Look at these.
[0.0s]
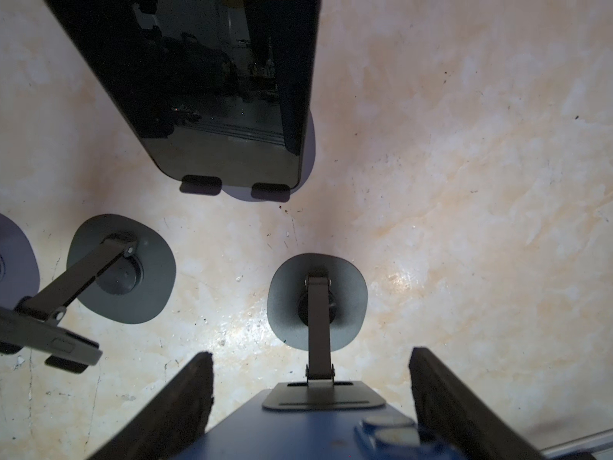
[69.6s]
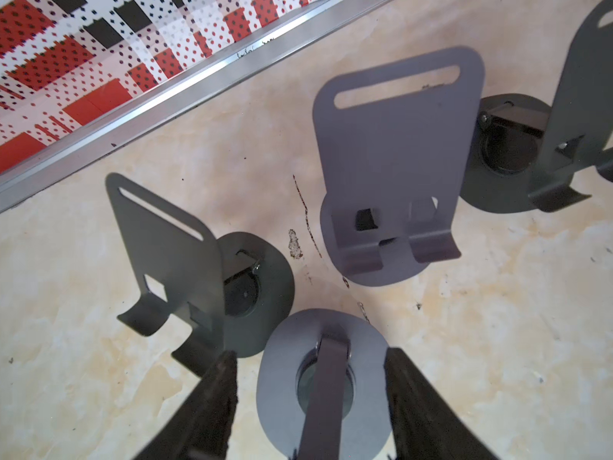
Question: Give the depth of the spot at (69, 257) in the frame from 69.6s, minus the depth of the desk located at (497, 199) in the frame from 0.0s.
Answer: 3.7 cm

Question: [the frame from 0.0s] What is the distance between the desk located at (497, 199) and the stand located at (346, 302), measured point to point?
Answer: 14.1 cm

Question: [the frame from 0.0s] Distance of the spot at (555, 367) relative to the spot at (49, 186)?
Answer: 44.5 cm

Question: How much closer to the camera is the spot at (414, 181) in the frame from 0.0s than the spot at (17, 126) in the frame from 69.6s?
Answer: 7.4 cm

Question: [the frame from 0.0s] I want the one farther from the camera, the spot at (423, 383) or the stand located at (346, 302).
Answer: the stand located at (346, 302)

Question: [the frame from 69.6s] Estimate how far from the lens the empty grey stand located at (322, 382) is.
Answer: 12.2 cm

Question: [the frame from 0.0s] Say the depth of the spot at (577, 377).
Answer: 23.2 cm

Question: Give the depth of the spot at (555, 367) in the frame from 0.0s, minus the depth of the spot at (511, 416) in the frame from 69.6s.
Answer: 7.4 cm

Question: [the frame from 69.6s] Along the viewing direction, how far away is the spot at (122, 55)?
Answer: 24.9 cm

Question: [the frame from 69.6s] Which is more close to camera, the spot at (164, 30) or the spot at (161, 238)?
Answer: the spot at (161, 238)

